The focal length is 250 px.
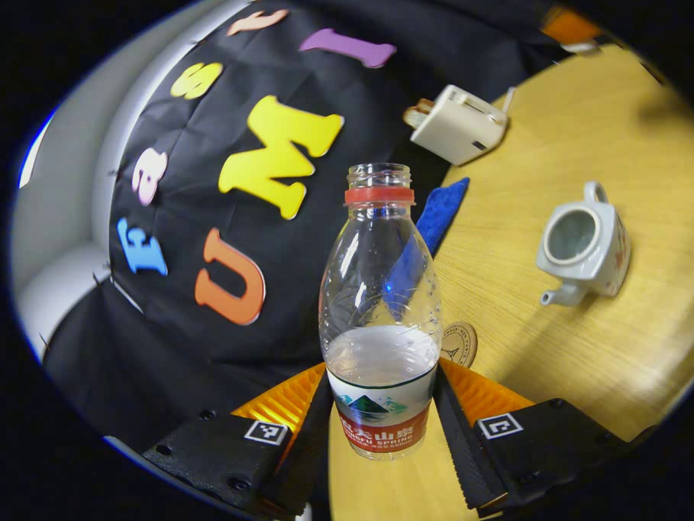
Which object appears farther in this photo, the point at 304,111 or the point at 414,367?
the point at 304,111

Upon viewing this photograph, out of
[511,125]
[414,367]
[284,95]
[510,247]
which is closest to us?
[414,367]

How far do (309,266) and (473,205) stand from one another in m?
0.43

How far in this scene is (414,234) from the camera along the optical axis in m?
0.10

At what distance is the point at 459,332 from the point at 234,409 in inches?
30.38

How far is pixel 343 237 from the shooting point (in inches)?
3.98

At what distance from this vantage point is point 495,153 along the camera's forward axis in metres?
0.38

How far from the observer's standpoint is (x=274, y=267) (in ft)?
2.12

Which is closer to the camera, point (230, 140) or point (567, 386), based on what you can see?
point (567, 386)

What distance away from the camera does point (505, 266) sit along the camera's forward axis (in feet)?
0.80

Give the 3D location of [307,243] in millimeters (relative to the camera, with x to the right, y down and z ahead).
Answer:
(-102, -49, 613)

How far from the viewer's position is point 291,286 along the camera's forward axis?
0.65 m

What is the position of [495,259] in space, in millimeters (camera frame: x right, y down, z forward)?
(187, -2, 269)

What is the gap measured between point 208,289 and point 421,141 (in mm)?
777

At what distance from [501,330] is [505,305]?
0.106 ft

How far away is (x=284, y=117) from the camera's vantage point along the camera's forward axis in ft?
1.78

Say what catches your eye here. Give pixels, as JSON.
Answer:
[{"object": "water bottle", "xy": [382, 310]}]

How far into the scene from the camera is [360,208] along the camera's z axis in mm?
98
